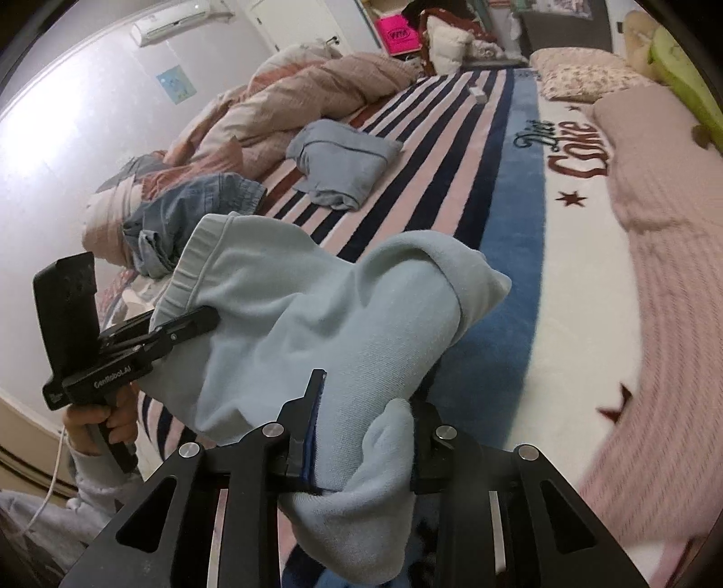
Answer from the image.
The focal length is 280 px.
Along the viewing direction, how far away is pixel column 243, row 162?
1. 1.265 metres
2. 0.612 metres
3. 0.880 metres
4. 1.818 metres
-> 2
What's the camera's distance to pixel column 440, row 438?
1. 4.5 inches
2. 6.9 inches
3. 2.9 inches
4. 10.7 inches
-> 3
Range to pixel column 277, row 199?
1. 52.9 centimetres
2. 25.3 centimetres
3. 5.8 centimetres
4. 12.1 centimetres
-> 1
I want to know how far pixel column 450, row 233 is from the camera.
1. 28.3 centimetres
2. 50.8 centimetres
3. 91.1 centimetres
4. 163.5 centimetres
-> 1
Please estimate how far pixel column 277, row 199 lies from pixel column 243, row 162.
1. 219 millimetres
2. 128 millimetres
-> 1
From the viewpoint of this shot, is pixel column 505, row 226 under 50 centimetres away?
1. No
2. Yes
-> 2
